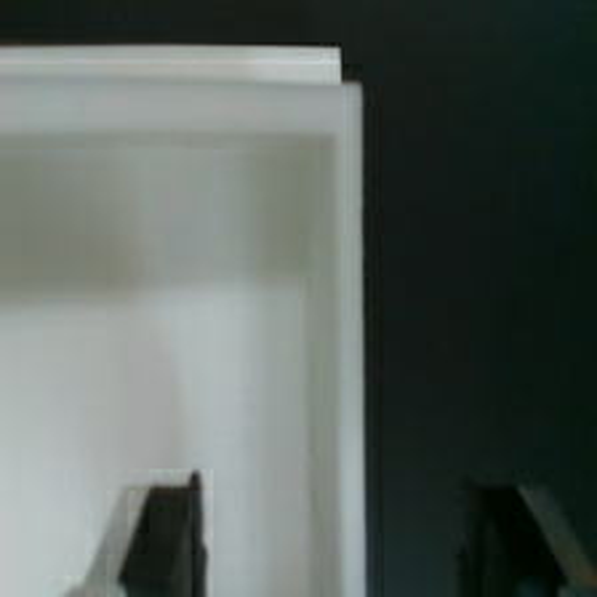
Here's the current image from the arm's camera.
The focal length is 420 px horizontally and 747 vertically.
The estimated depth of the spot at column 403, row 86 from the camera is 19.2 cm.
The camera's distance to the spot at column 427, row 355 comes out to 20.2 cm.
Seen from the camera, the spot at column 467, row 467 lies at a depth of 21.0 cm.
The range from the camera to the spot at column 486, row 217 is 20.4 cm.
